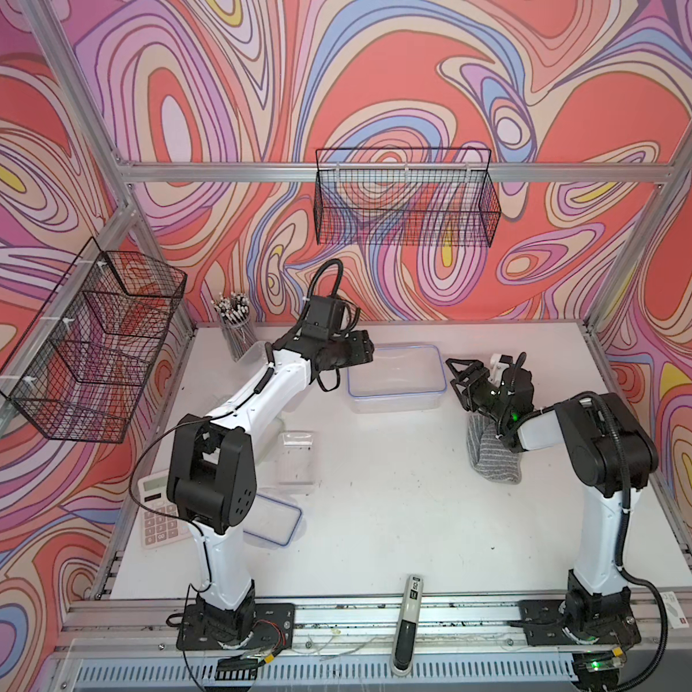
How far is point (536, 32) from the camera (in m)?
0.76
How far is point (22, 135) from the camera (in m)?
0.68
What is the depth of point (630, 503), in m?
0.58
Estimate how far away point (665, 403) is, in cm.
96.1
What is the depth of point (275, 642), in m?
0.72
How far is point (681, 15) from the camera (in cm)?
72.7
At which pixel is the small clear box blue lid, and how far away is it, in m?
(294, 467), 0.949 m
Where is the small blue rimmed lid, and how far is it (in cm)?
(272, 521), 87.2 cm
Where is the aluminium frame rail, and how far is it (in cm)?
(129, 172), 89.3 cm
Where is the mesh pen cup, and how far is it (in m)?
(233, 309), 1.007 m
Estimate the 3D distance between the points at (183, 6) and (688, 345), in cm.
114.4
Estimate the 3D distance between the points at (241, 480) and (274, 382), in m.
0.14
